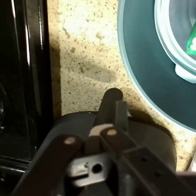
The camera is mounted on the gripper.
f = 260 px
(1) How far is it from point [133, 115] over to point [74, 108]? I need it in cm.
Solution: 11.9 cm.
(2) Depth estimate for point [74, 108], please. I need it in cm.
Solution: 53.1 cm.
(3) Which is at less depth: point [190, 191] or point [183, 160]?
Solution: Point [190, 191].
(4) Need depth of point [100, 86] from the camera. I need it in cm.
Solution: 48.6 cm.
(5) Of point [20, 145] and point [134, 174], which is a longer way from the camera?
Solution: Point [20, 145].
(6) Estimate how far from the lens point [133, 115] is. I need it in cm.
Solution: 50.0 cm.
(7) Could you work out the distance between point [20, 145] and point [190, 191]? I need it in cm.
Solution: 51.1 cm.
